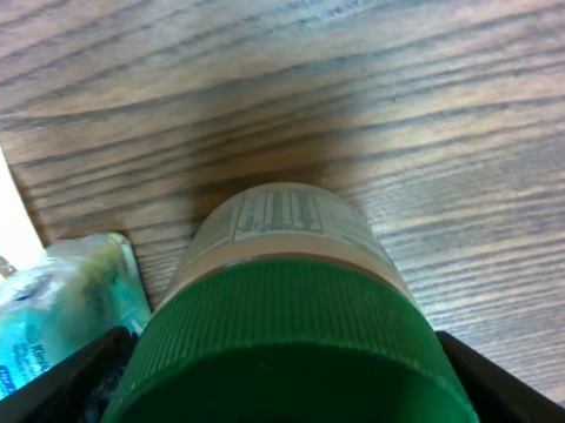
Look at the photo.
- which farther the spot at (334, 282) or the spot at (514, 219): The spot at (514, 219).
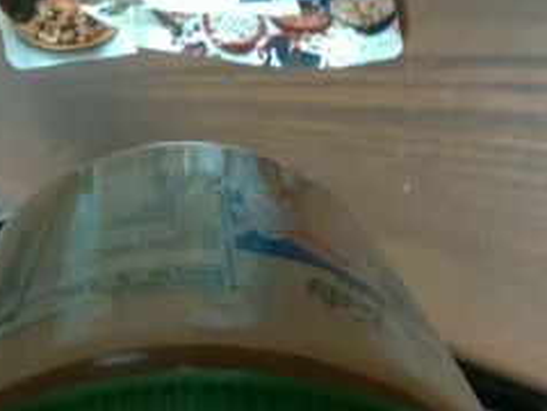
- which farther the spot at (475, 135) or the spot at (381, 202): The spot at (381, 202).
